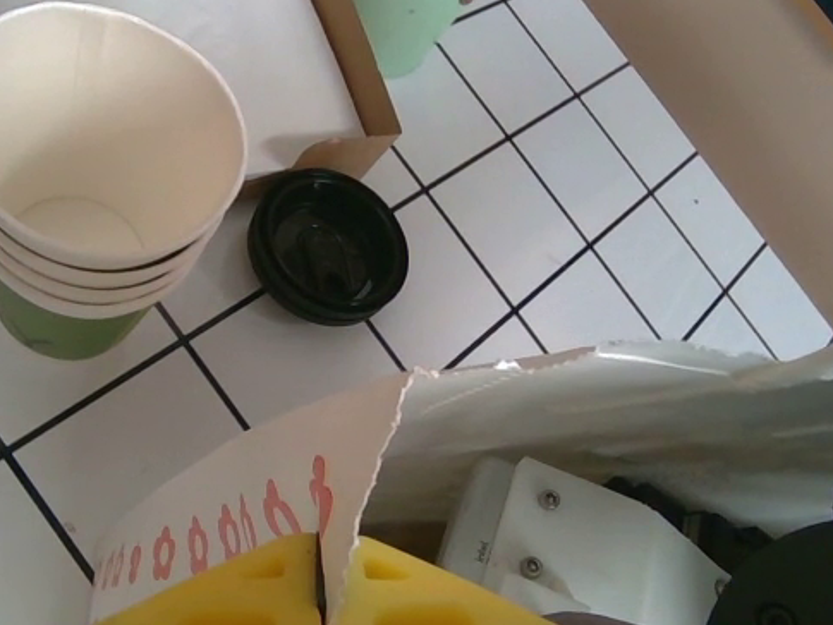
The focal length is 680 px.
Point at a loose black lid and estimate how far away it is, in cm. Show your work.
Pixel: (328, 248)
Opposite edges: (252, 222), (406, 274)
Size in pixels = √((406 − 252)² + (274 − 222)²) = 163 px
True size ≈ 9.1 cm
Depth = focal length × true size / size in pixels = 680 × 9.1 / 163 = 38.0 cm
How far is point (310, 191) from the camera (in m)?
0.380
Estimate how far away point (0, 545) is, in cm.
29.0
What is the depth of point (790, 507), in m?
0.158
